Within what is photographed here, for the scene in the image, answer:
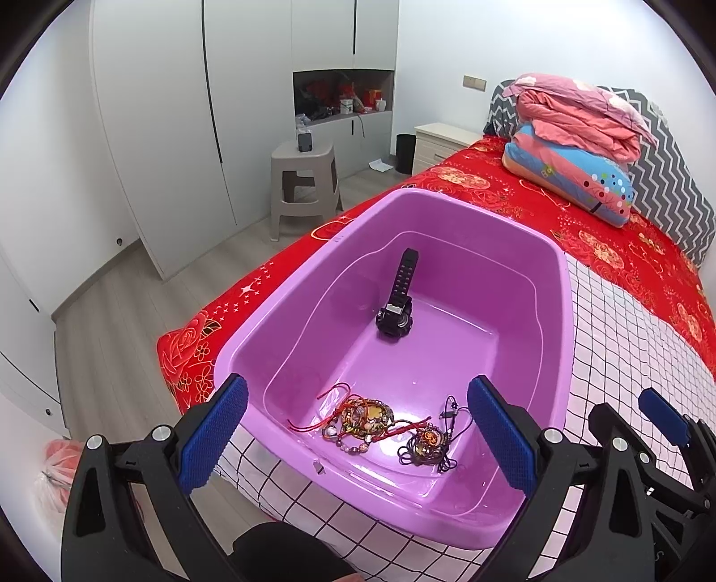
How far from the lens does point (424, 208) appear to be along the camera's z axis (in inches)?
14.70

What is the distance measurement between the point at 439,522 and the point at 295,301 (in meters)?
0.20

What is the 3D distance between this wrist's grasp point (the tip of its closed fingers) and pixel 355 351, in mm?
271

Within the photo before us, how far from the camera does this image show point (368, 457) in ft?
0.98

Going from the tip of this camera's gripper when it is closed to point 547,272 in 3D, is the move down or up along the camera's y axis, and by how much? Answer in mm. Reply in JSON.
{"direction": "up", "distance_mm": 68}

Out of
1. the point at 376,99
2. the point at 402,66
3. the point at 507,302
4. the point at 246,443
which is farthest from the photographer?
the point at 376,99

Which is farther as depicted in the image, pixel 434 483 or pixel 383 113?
pixel 383 113

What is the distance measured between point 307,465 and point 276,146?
1.61m

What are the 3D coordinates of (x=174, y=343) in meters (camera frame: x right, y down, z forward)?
(-0.340, 0.082, 0.420)

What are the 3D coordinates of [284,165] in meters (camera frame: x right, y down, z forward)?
(-0.350, -0.631, 1.157)

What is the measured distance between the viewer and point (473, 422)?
32.4cm

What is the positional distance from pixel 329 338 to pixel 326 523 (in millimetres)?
235

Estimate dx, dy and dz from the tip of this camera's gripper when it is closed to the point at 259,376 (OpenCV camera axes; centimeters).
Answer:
(-8.6, 3.2, 9.1)

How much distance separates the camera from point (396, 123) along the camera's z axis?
6.600 ft

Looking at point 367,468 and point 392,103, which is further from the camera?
point 392,103

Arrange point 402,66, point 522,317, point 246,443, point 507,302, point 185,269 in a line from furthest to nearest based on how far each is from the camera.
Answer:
1. point 402,66
2. point 185,269
3. point 507,302
4. point 522,317
5. point 246,443

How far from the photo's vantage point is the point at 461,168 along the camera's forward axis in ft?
3.13

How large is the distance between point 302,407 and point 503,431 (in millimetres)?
278

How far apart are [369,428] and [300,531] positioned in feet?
0.57

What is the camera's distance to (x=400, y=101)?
6.048 feet

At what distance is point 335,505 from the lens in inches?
10.25

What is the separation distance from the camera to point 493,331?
0.42 meters

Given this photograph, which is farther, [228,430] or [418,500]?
[418,500]

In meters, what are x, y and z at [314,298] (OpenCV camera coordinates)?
(-0.043, -0.001, 0.269)

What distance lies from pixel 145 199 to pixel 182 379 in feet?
3.47

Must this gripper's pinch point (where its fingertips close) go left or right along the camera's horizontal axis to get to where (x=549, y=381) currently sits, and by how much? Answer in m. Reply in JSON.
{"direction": "right", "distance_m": 0.163}

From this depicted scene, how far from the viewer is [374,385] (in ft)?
1.20
